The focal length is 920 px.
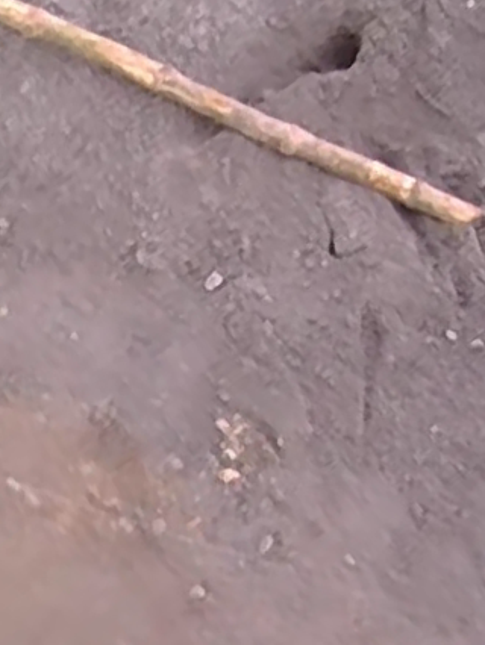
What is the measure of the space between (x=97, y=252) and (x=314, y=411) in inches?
20.27

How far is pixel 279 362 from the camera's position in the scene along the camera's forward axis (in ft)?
5.23

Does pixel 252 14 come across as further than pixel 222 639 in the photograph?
Yes

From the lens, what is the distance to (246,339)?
162.1cm

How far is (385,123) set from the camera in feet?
5.61

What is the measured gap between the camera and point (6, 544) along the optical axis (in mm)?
1525

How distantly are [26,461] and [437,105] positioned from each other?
0.96 meters

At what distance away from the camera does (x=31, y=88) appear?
175.1cm

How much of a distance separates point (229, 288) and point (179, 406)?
228 mm

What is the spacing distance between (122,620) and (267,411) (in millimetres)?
398

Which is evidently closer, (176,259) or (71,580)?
(71,580)

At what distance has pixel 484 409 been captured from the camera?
5.092ft

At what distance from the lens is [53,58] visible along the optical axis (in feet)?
5.66

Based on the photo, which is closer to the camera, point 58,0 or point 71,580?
point 71,580

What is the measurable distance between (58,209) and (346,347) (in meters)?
0.61

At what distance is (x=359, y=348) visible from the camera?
1590 mm

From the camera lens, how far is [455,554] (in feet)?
4.78

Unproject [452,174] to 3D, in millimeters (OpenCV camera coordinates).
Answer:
(389, -274, 1677)

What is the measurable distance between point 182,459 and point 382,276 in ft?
1.53

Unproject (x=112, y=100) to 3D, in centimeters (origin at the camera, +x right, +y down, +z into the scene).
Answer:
(-24.5, -42.0, 171.2)

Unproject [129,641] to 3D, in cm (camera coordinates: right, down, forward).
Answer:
(-17.3, 48.8, 145.7)
